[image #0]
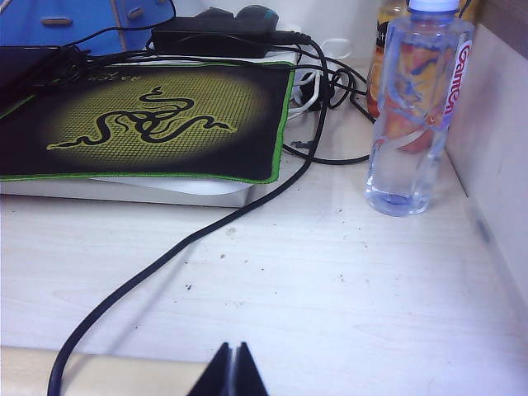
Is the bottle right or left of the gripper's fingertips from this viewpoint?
Right.
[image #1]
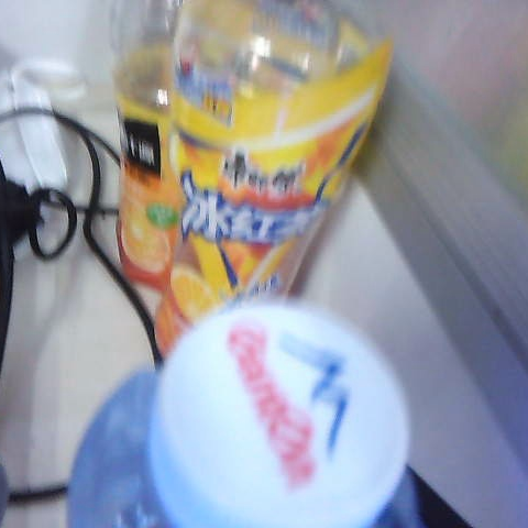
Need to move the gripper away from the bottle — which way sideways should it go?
Right.
